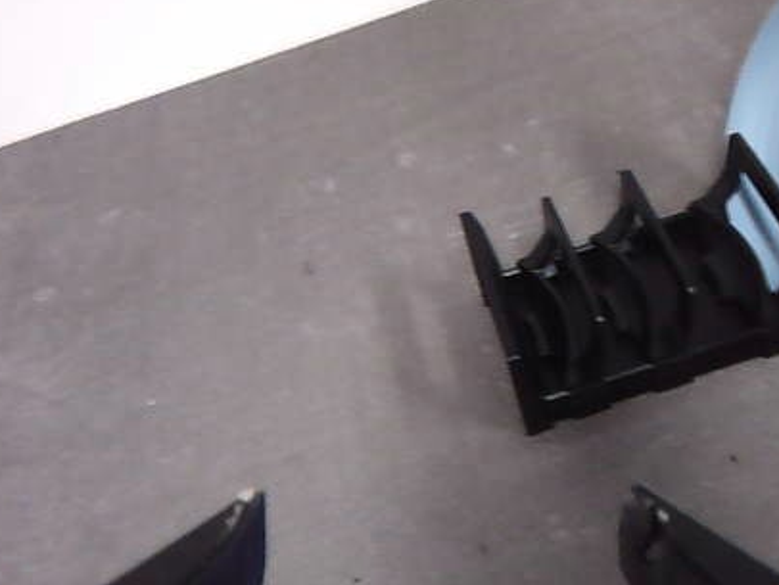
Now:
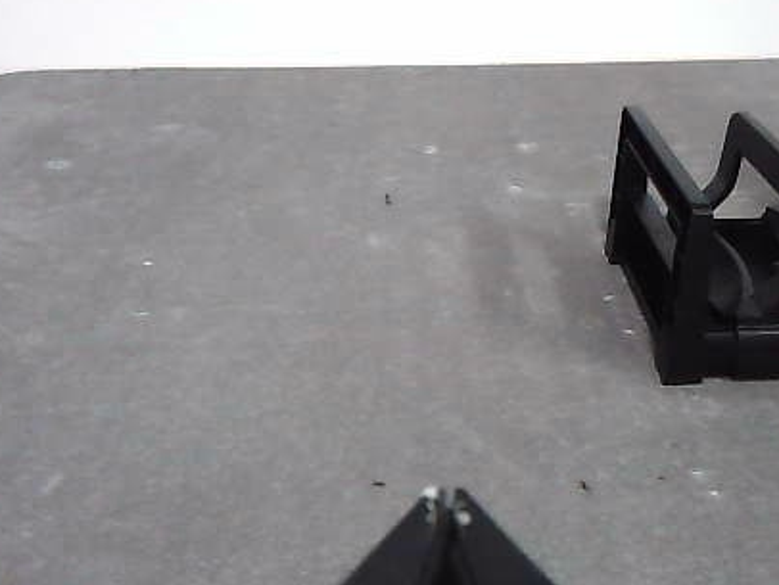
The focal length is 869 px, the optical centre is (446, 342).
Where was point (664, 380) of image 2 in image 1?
[529, 431]
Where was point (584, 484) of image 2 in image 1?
[482, 546]
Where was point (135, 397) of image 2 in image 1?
hidden
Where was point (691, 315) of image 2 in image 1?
[531, 400]
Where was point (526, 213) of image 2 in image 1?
[416, 257]
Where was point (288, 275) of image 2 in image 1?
[254, 386]
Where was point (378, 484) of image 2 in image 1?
[357, 580]
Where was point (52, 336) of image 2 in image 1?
[114, 499]
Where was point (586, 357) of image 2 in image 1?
[474, 421]
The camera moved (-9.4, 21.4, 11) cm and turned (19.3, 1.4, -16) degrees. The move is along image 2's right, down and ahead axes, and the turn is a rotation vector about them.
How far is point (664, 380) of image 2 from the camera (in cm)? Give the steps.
In image 1: (529, 431)
Lens distortion: small
Corrected for the turn = (529, 431) rotated by (-19.3, -1.4, 16) degrees = (441, 765)
Shift in y = 765 - 380 = 385 px
Pixels from centre = 765 - 342 = 423 px
Depth = (focal length × move down - pixels from centre × move ahead) / shift = (869 × 21.4 - 423 × 11) / 385 = (18596.6 - 4653) / 385 = 13943.6 / 385 = 36.2 cm
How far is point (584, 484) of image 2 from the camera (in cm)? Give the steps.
In image 1: (482, 546)
Lens distortion: small
Corrected for the turn = (482, 546) rotated by (-19.3, -1.4, 16) degrees = (353, 891)
Shift in y = 891 - 484 = 407 px
Pixels from centre = 891 - 342 = 549 px
Depth = (focal length × move down - pixels from centre × move ahead) / shift = (869 × 21.4 - 549 × 11) / 407 = (18596.6 - 6039) / 407 = 12557.6 / 407 = 30.9 cm
